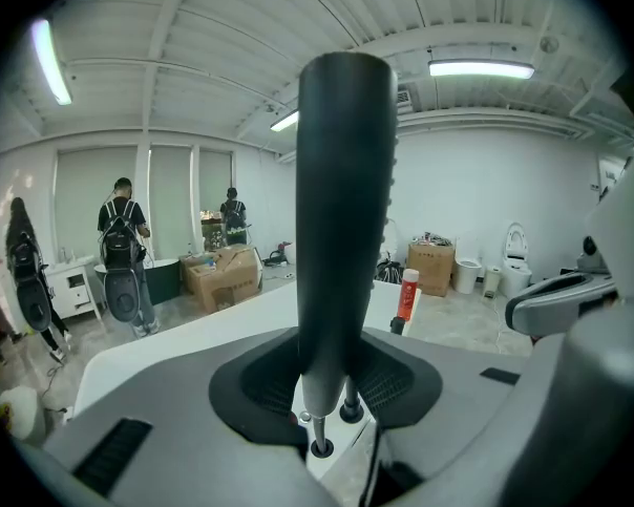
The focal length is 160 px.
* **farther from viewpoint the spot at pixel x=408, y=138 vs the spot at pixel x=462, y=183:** The spot at pixel x=408, y=138
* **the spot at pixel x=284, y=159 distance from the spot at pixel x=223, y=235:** 2.28 meters
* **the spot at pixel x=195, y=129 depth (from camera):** 1.93 meters
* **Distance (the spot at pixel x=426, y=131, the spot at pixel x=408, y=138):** 0.33 meters
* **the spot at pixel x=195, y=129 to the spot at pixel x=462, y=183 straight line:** 4.51 meters
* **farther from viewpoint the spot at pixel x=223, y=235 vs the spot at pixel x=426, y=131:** The spot at pixel x=223, y=235
